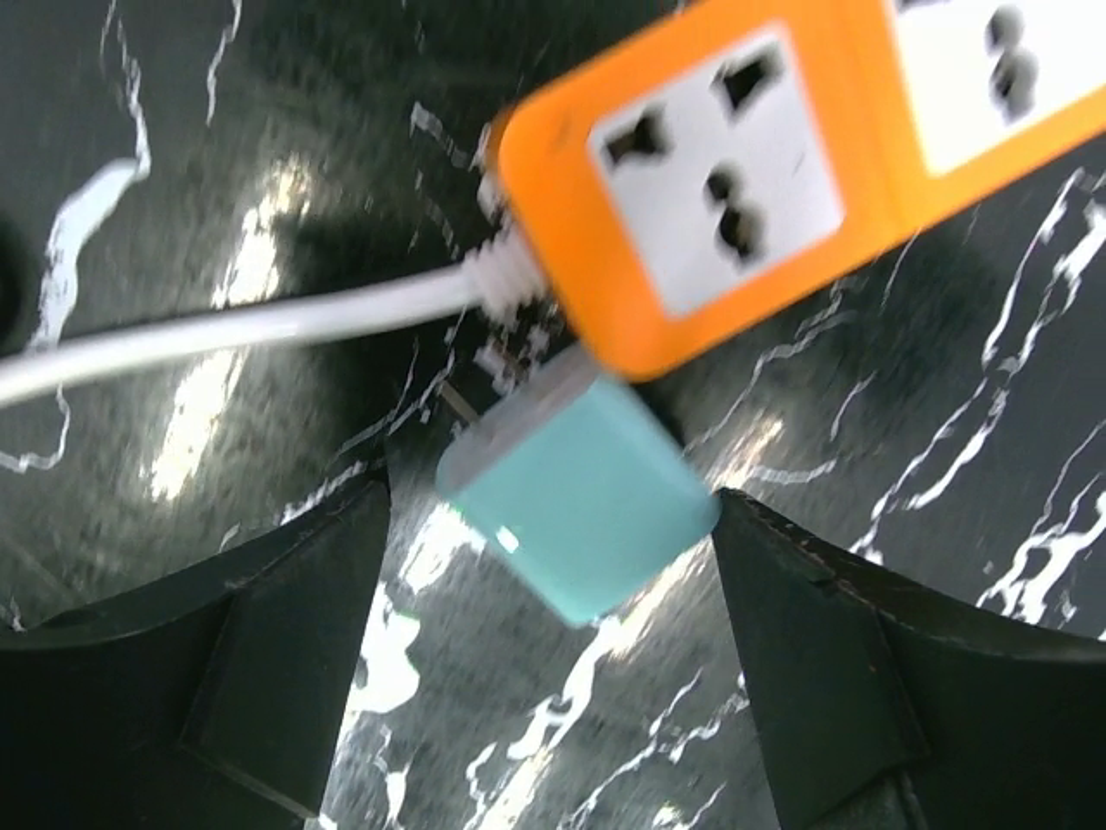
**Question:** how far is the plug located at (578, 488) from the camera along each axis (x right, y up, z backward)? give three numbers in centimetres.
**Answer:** (0.4, -1.3, -12.9)

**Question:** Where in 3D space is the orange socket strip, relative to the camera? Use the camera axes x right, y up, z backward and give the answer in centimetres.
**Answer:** (5.6, 4.0, -11.0)

